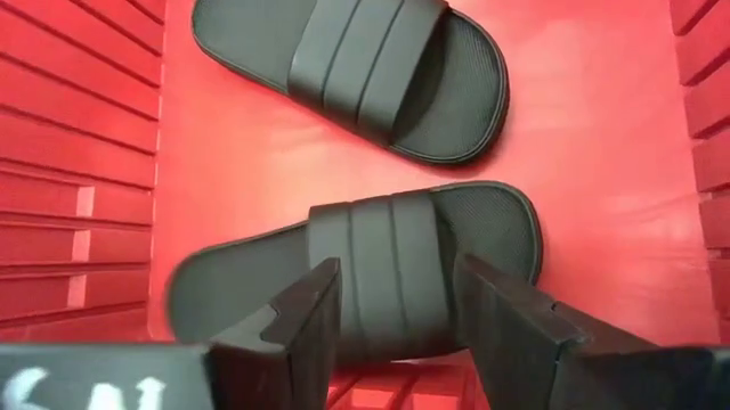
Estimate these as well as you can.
distance from camera to the spot at pixel (106, 201) (cm): 27.2
the spot at pixel (511, 362) depth (from camera) (cm): 7.3
distance between the spot at pixel (511, 362) and the spot at pixel (277, 21) (cm): 28.9
range to the spot at pixel (277, 21) (cm): 28.2
the spot at pixel (373, 169) distance to camera (cm): 27.0
distance the spot at pixel (618, 136) to the spot at pixel (418, 29) (cm): 13.9
the spot at pixel (618, 136) camera range (cm): 22.4
range to the spot at pixel (418, 29) (cm): 22.2
